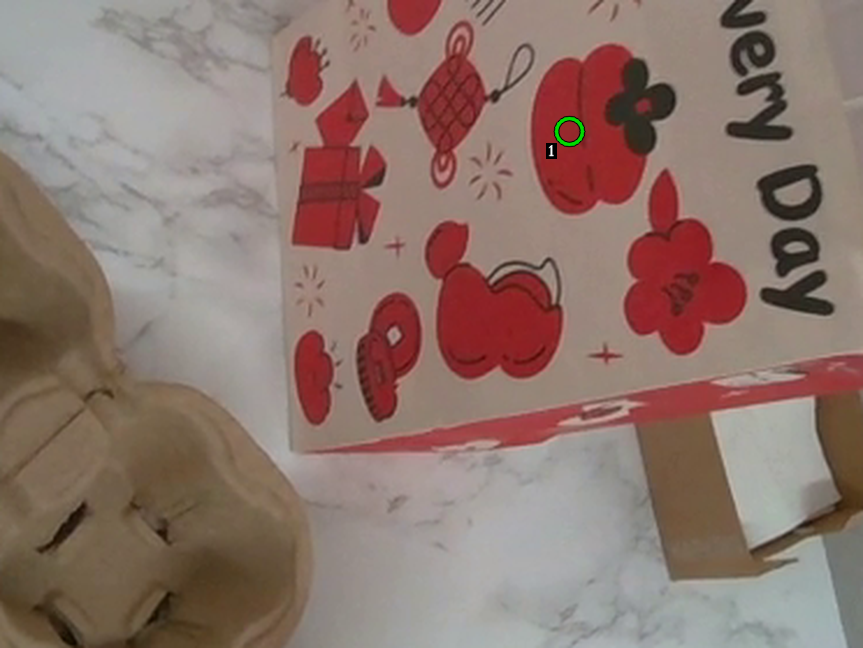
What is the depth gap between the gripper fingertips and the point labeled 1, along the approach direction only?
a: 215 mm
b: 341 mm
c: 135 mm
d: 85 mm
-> a
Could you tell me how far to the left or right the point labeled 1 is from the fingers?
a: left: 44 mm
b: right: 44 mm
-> b
